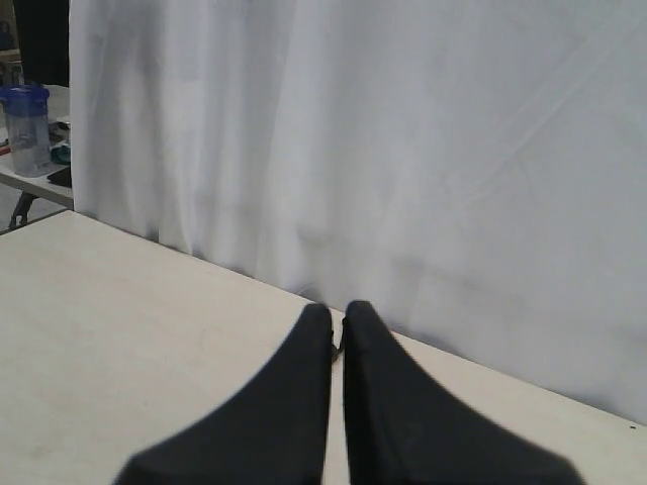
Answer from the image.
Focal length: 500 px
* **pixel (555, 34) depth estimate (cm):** 53
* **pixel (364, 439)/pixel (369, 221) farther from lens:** pixel (369, 221)
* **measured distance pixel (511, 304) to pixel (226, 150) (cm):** 46
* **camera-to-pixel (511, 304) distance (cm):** 66
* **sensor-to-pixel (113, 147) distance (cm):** 87
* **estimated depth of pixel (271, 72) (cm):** 68
